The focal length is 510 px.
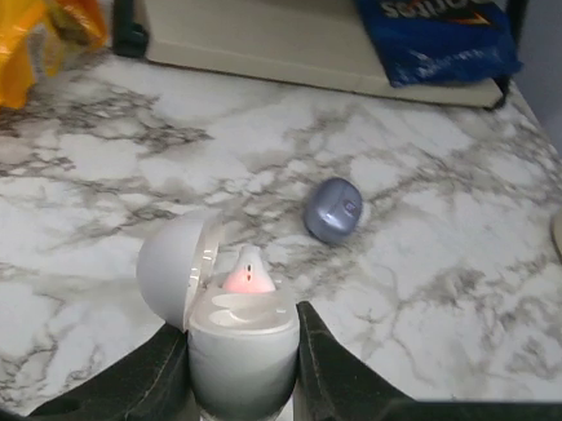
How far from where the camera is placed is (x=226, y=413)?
10.0 centimetres

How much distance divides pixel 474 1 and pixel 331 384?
2.087 feet

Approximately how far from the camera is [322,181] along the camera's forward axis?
0.45 metres

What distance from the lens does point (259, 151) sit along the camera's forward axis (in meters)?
0.46

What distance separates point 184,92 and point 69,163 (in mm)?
131

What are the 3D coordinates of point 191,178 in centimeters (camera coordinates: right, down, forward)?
(-7.1, -2.5, 40.4)

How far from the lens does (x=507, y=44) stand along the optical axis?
60.2 centimetres

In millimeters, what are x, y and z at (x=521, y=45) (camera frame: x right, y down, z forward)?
(382, -261, 828)

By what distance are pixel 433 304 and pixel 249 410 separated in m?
0.39

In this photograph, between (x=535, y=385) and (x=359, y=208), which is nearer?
(x=359, y=208)

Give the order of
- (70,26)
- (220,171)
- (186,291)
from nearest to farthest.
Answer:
(186,291), (70,26), (220,171)

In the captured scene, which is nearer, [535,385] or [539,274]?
[535,385]

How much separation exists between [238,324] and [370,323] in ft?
1.09

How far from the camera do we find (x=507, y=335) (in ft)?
1.60

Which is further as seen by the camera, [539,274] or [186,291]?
[539,274]

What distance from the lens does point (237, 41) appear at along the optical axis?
18.82 inches

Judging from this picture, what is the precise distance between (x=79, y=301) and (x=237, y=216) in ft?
0.46

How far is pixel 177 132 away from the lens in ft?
1.38

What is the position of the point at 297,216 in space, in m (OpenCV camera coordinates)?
(0.014, 0.006, 0.438)

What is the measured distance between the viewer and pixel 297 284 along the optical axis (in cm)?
40.0

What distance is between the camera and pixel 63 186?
348 mm

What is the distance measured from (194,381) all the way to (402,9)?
1.964ft

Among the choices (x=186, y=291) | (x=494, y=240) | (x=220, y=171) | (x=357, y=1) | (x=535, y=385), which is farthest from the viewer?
(x=357, y=1)
